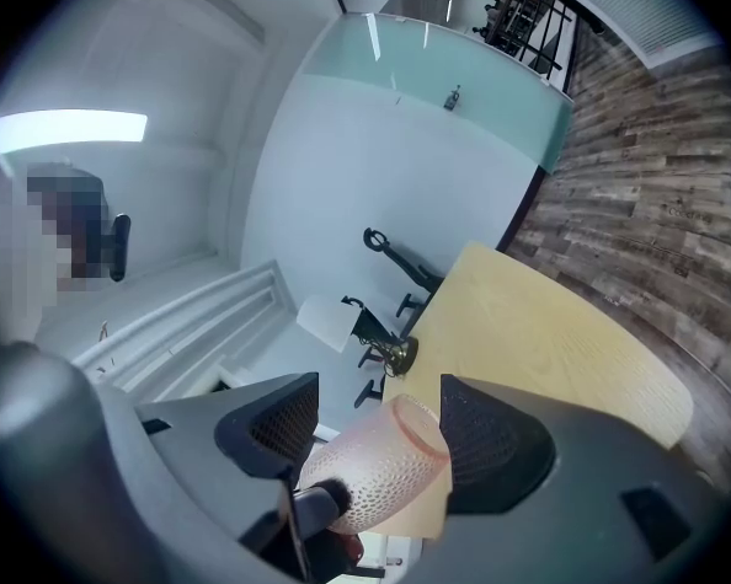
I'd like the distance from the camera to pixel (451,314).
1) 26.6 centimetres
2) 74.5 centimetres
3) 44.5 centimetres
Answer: 3
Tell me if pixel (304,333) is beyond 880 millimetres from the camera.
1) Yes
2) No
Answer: 1
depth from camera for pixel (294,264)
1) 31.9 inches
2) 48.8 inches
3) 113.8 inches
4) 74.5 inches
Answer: 4
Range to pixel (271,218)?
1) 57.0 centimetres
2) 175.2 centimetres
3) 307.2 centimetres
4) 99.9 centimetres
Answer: 2
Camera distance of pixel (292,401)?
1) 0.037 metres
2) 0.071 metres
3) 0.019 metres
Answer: 2
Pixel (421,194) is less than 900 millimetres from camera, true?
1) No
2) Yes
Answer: 1
